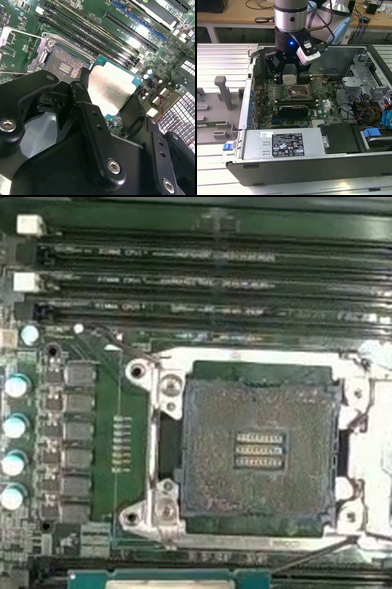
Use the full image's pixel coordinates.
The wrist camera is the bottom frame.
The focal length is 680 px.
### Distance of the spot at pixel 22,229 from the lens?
Somewhere near 234mm.

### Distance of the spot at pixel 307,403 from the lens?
Somewhere near 263mm.

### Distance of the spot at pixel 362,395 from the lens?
Somewhere near 263mm.

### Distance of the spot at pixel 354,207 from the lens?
Somewhere near 261mm.

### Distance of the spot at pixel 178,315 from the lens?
Somewhere near 257mm.

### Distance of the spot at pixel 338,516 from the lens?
Somewhere near 264mm.

